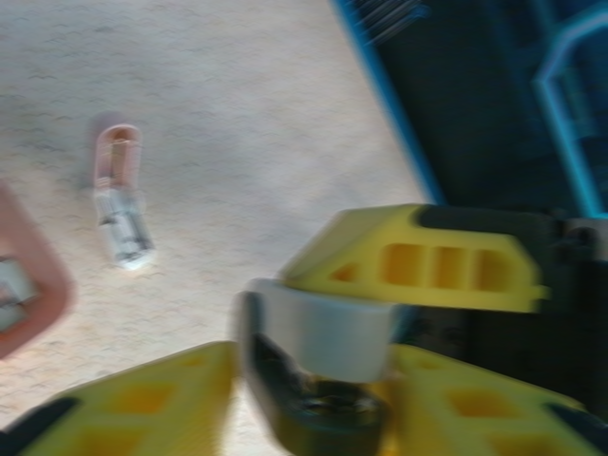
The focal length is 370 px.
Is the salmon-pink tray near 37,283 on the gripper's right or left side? Going by the photo, left.
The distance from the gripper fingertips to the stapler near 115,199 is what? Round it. 22 cm away.
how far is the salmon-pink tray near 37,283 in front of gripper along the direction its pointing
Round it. The salmon-pink tray near 37,283 is 12 cm ahead.
